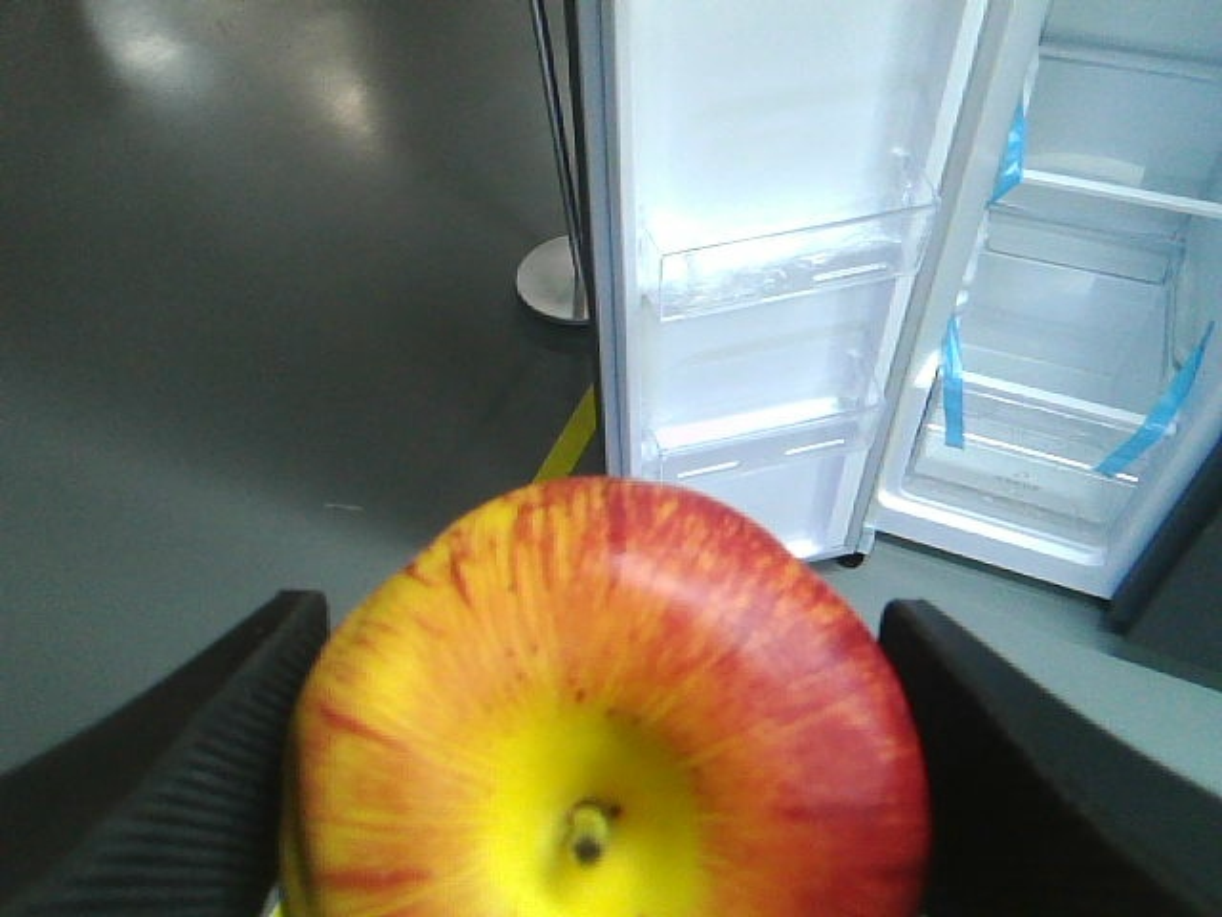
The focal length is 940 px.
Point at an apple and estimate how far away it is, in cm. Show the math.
Location: (613, 707)
Endpoints: (300, 697), (902, 697)
Span in pixels = 902 - 300 = 602 px
Physical span ≈ 6.1 cm
Depth = focal length × physical span / span in pixels = 940 × 6.1 / 602 = 9.5 cm
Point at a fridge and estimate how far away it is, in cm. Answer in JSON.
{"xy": [902, 239], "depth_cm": 93.8}
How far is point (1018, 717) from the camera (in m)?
0.087
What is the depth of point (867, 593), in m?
1.460
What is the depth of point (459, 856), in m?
0.087
